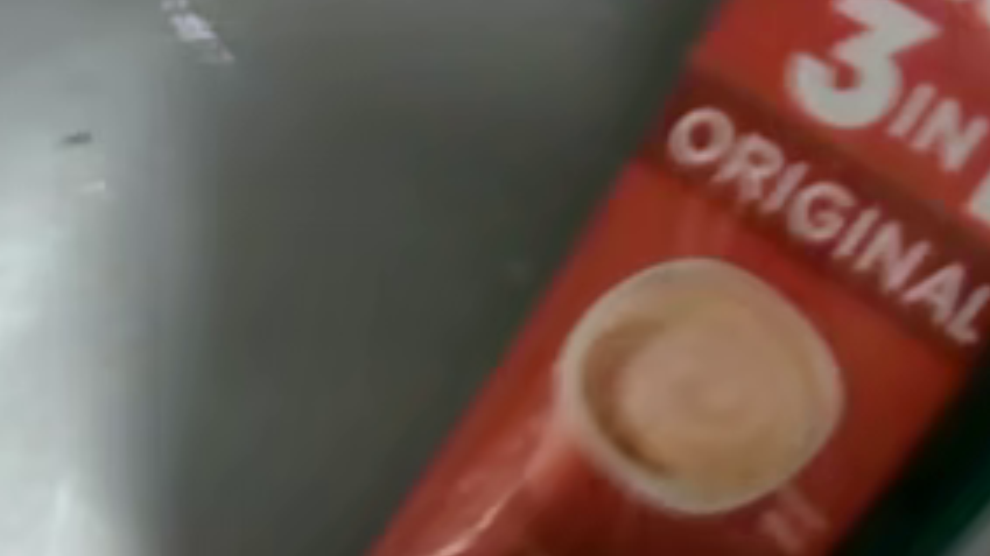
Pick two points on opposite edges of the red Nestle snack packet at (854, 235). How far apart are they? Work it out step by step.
True span ≈ 2.5 cm
Edge pixels: (683, 86), (981, 345)
Apparent span = √((981 - 683)² + (345 - 86)²) = 395 px
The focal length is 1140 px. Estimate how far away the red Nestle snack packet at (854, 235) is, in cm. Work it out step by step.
Depth = focal length × true span / apparent span = 1140 × 2.5 / 395 = 7.2 cm
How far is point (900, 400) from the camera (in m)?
0.07
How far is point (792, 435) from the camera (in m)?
0.07
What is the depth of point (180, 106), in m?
0.10
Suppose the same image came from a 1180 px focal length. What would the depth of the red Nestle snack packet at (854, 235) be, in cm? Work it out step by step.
Depth = focal length × true span / apparent span = 1180 × 2.5 / 395 = 7.5 cm
